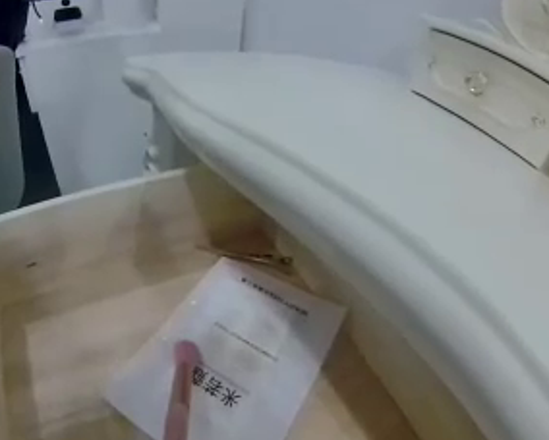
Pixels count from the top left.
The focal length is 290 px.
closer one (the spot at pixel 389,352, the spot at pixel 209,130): spot at pixel 209,130
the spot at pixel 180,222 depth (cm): 23.1
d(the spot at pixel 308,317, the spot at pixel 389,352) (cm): 6.4
